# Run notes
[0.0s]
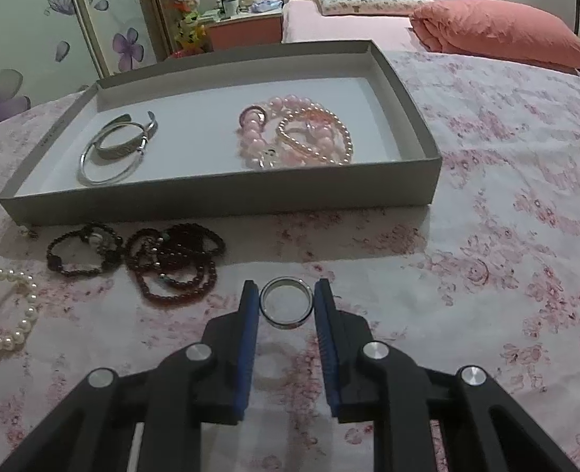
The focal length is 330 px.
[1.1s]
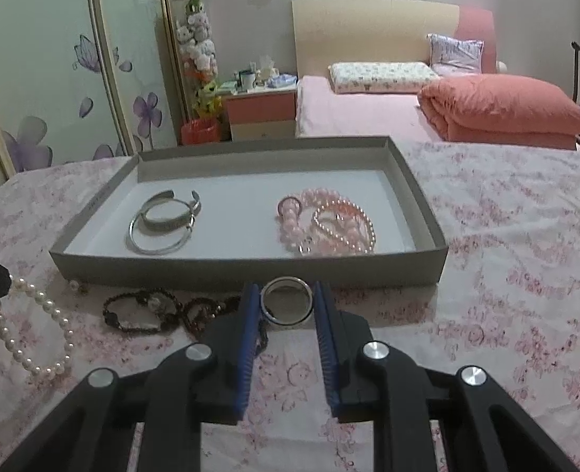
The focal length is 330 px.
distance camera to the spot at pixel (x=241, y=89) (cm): 190.0
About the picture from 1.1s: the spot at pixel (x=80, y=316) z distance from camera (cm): 21.9
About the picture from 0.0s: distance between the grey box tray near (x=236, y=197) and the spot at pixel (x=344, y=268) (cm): 6.9
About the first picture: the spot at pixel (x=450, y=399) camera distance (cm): 6.7
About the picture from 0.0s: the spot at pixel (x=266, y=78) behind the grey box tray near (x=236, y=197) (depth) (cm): 12.9
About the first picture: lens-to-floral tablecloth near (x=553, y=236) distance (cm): 15.4
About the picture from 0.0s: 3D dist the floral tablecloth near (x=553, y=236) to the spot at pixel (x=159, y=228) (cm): 25.0
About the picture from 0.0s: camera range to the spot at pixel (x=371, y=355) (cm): 7.8
